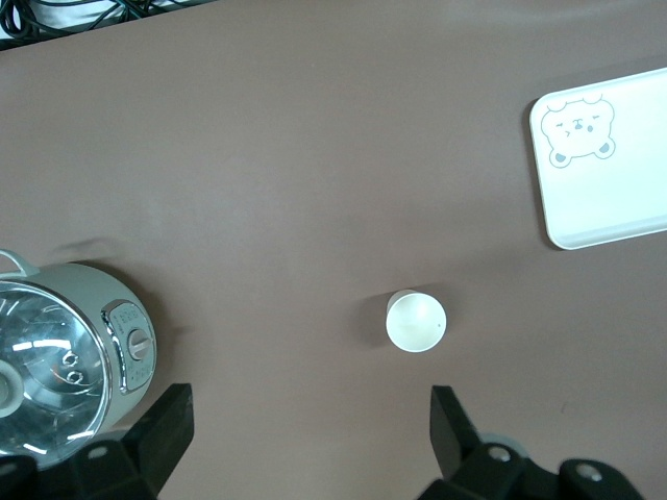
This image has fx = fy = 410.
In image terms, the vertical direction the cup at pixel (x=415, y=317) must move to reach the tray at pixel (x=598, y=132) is up.
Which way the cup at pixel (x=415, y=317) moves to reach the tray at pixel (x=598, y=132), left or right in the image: right.
